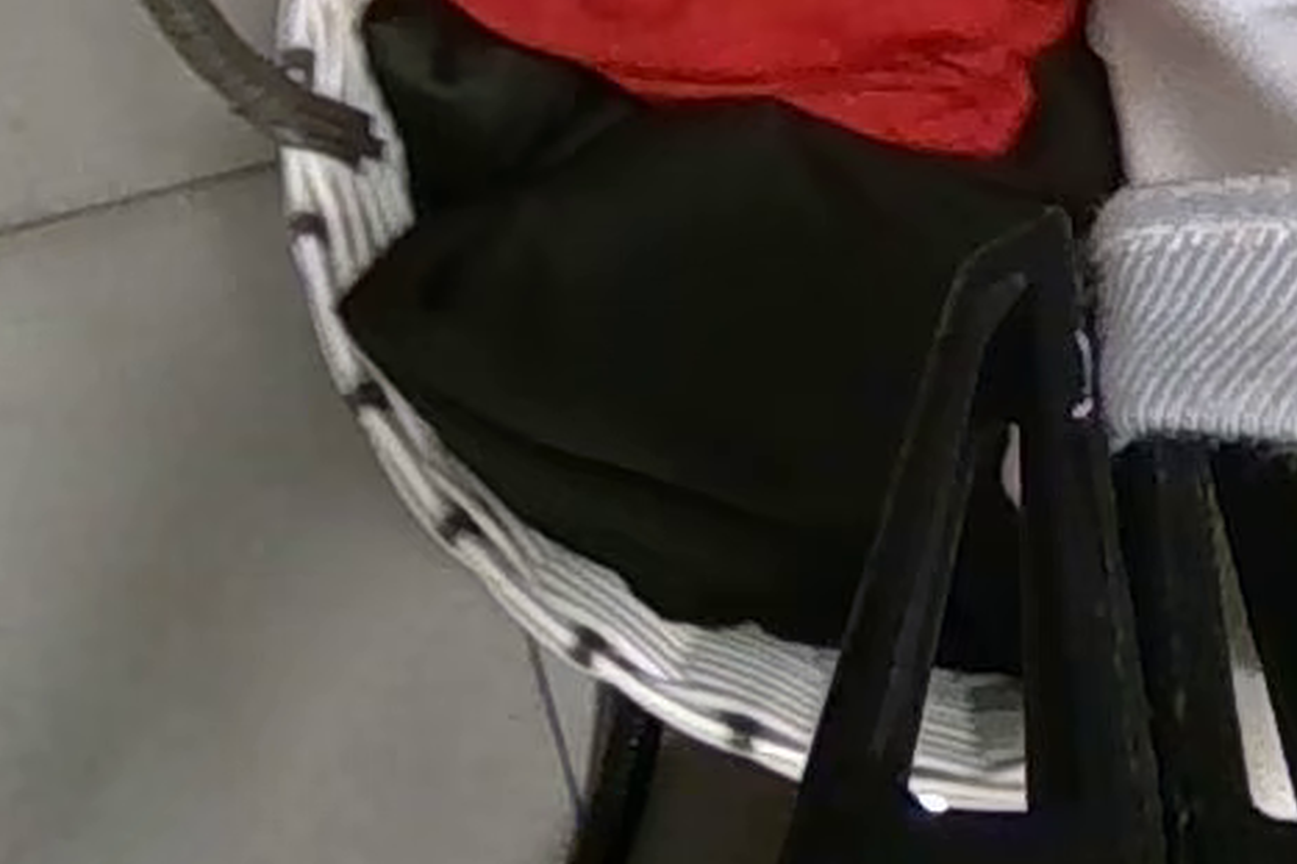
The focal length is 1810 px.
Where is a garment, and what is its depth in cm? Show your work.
Position in the image: (640, 309)
Edge pixels: (690, 620), (740, 100)
Size in pixels = √((740 - 690)² + (620 - 100)²) = 522 px
Real size ≈ 13.3 cm
Distance from the camera = focal length · real size / size in pixels = 1810 · 13.3 / 522 = 46.1 cm
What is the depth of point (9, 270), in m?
0.729
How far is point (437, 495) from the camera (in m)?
0.437
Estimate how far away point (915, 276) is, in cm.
45.7
